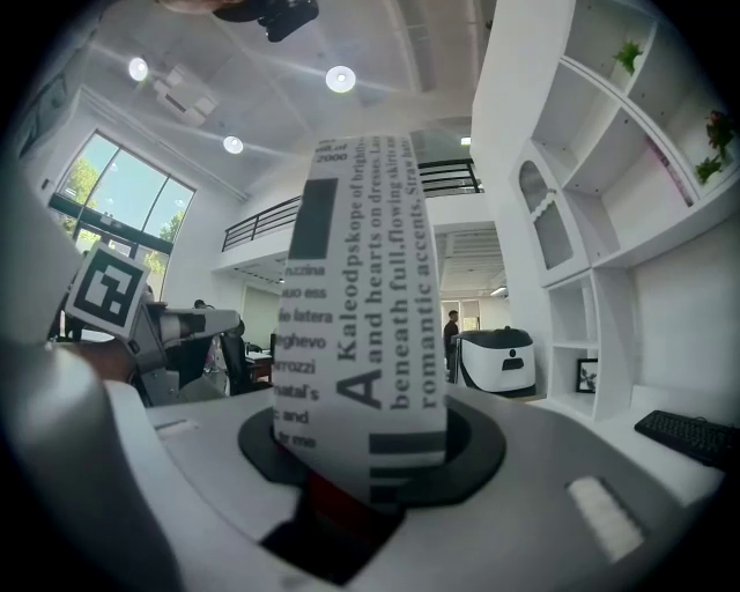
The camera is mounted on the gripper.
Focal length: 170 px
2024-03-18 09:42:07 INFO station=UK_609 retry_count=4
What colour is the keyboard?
Black
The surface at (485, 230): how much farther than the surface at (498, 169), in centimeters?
88
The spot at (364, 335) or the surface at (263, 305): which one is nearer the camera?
spot at (364, 335)
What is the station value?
UK_609
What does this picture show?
A fisheye view of a bright indoor space with a text-printed paper object standing in a dark holder, white shelves on the right, and a railed balcony behind.
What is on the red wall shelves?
The shelves are white; they hold some plants.
